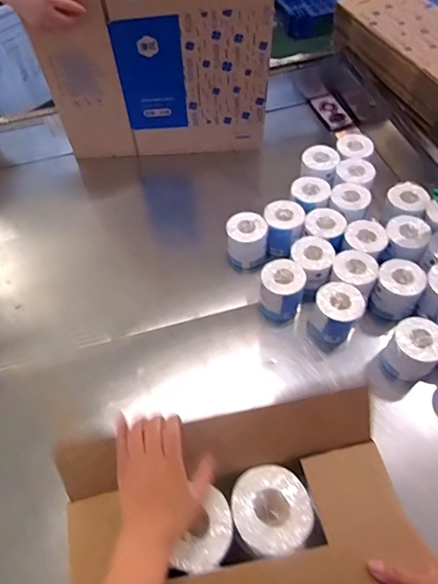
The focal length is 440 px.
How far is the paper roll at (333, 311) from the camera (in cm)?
99.6
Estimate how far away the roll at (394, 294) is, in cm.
102.3
